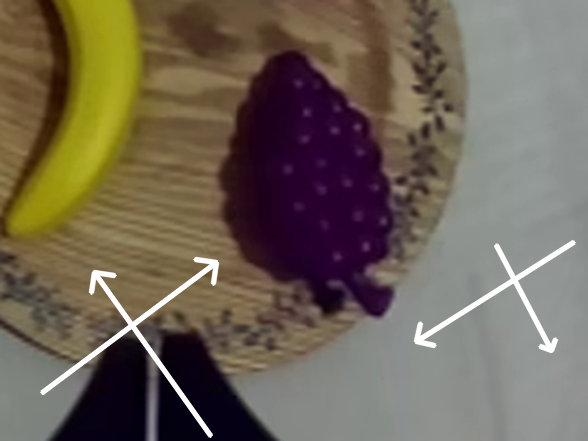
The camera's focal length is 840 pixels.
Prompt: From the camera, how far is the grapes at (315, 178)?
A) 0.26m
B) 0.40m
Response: B

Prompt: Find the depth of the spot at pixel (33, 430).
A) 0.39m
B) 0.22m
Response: A

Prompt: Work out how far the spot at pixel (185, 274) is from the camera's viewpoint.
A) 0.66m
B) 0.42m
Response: B

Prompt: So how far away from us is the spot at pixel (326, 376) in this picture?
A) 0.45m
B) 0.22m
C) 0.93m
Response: A

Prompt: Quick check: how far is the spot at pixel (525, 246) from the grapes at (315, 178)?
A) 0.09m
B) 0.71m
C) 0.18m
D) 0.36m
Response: C

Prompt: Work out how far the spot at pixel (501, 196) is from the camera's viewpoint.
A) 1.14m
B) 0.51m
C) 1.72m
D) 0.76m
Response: B

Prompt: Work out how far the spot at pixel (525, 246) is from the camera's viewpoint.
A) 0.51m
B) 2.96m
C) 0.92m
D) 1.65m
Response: A

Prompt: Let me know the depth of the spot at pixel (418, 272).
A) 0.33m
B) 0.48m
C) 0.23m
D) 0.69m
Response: B

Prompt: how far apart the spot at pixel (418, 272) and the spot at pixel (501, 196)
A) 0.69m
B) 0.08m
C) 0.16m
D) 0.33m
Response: B

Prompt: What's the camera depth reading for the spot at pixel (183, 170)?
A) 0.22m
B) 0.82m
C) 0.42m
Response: C

